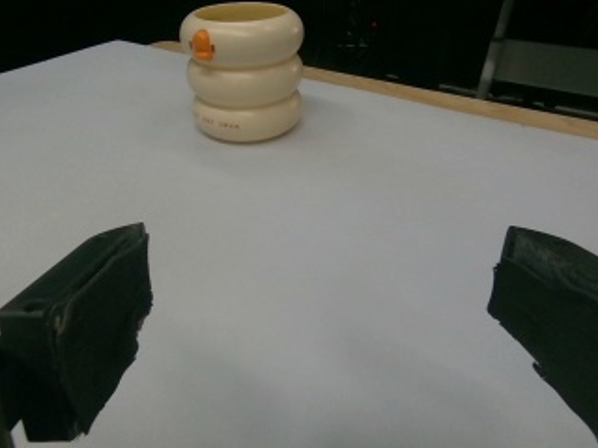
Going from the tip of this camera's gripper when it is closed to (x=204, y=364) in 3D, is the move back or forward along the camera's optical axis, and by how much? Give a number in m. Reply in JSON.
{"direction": "forward", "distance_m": 0.073}

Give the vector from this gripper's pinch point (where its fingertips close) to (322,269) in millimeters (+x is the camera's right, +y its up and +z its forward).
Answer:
(10, -20, 123)

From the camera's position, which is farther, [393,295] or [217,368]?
[393,295]

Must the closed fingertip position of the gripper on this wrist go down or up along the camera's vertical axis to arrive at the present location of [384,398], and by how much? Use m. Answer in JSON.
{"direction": "down", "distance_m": 0.068}

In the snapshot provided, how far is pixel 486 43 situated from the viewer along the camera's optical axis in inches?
60.97

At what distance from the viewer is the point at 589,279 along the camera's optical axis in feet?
0.228

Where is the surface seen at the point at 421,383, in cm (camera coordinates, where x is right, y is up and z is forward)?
(5.3, -7.0, 18.0)

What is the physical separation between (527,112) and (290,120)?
0.943 ft

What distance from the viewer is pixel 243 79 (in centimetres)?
31.8

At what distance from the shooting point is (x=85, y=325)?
0.065 meters

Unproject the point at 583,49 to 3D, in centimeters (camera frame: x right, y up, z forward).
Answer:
(96.5, 59.4, 141.5)

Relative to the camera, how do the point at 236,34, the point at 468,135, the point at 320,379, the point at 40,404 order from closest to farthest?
1. the point at 40,404
2. the point at 320,379
3. the point at 236,34
4. the point at 468,135

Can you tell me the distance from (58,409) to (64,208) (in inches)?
10.12

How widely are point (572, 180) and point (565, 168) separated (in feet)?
0.054

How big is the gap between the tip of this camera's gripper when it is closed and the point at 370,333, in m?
0.105

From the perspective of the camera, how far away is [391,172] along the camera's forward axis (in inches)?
12.59

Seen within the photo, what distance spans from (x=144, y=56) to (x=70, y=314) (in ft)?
1.961

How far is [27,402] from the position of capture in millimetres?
62

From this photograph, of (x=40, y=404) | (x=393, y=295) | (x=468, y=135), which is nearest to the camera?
(x=40, y=404)

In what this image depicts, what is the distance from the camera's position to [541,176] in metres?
0.315

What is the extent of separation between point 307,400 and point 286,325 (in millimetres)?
40

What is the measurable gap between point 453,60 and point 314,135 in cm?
151.3

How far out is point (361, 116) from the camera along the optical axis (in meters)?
0.405

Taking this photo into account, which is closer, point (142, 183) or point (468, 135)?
point (142, 183)

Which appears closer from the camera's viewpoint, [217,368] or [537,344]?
[537,344]

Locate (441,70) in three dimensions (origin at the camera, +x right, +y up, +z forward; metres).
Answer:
(0.581, 0.630, 1.680)

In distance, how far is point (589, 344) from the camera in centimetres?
6.9
